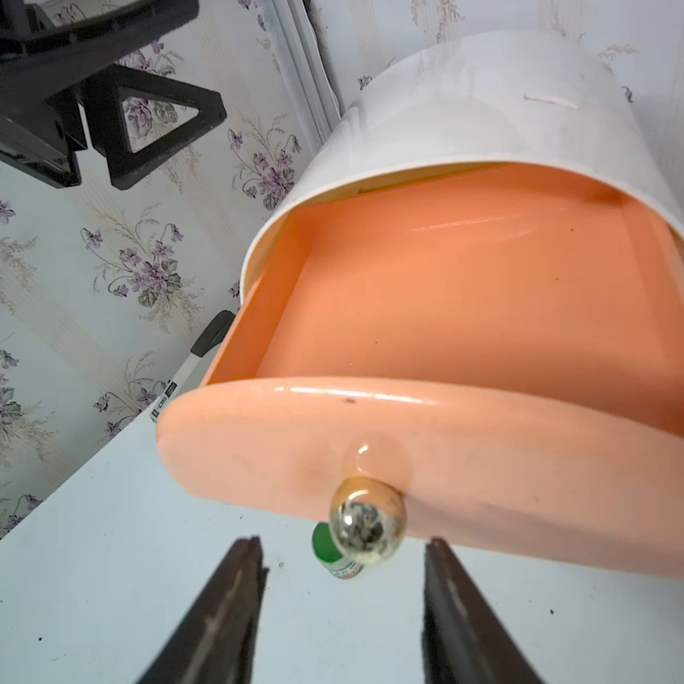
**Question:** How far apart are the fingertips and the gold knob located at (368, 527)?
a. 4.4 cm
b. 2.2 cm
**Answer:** b

